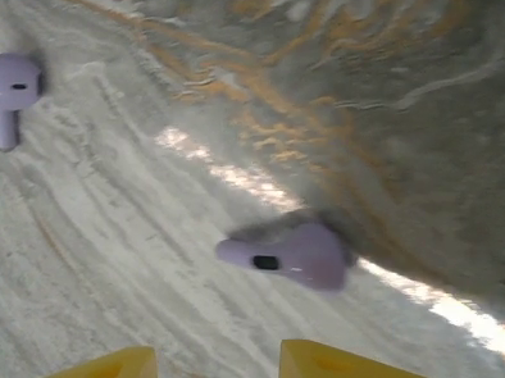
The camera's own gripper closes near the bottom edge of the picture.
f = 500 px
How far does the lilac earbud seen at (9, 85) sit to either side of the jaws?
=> Estimate: 56 millimetres left.
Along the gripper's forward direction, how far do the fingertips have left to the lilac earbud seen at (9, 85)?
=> 64 millimetres along the approach axis.
